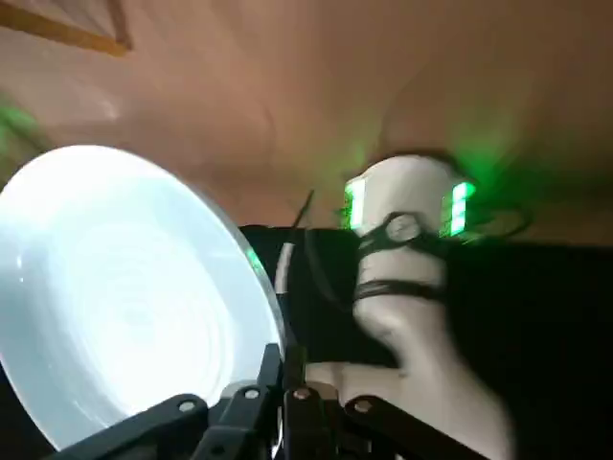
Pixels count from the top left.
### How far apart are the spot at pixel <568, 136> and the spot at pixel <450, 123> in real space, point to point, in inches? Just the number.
5.6

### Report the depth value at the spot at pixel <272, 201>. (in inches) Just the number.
28.4

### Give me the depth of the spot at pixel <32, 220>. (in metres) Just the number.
0.185

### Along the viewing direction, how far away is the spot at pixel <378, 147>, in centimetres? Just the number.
52.9

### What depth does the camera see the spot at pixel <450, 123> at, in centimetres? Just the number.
46.6

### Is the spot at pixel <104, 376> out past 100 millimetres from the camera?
Yes

